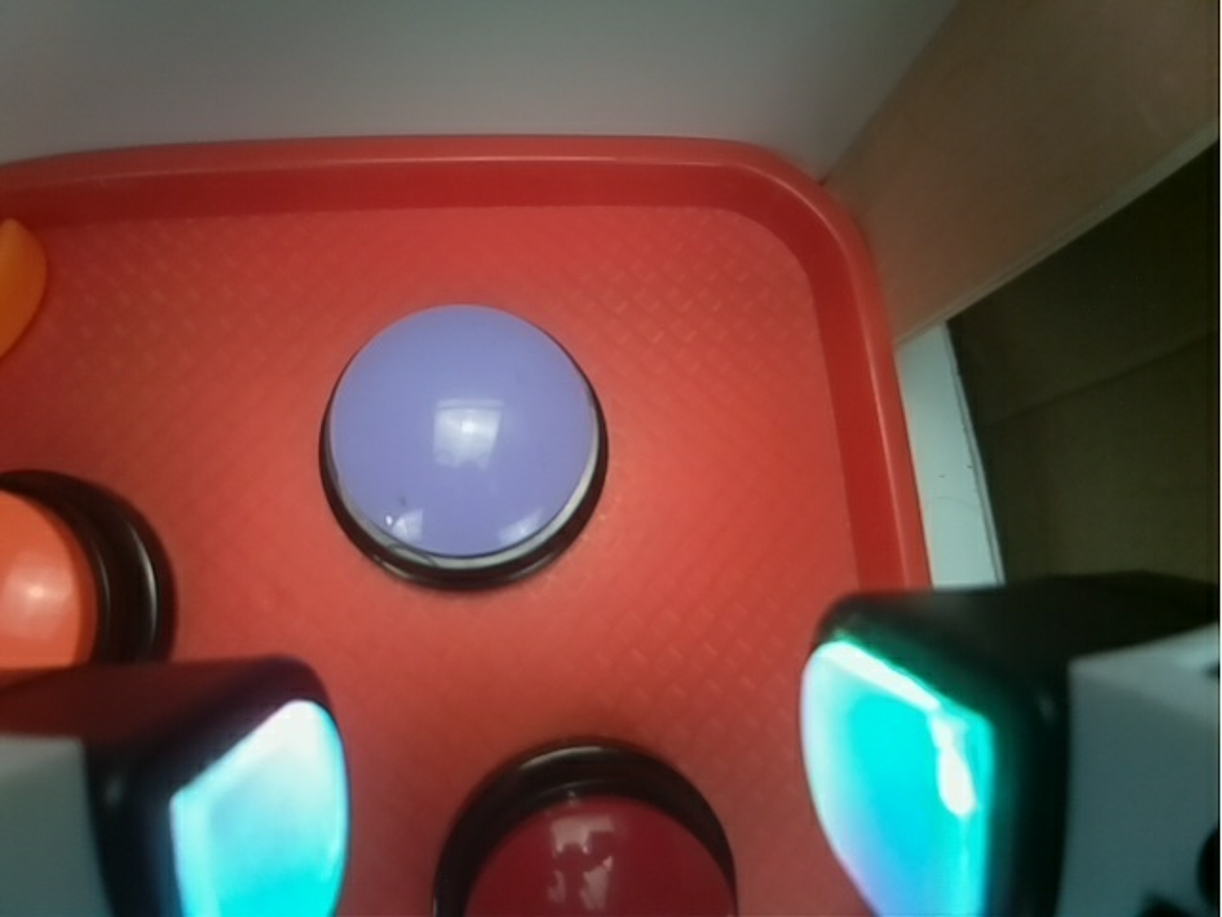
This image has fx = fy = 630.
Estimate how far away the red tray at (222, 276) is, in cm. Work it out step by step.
Real span ≈ 23.3 cm
Edges: (157, 527), (919, 527)
Span in the image = 919 − 157 = 762 px
Depth = focal length × real span ÷ span in the image = 630 × 23.3 ÷ 762 = 19.3 cm
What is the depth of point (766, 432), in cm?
21.2
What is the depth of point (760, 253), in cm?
22.5
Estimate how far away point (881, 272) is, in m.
0.21
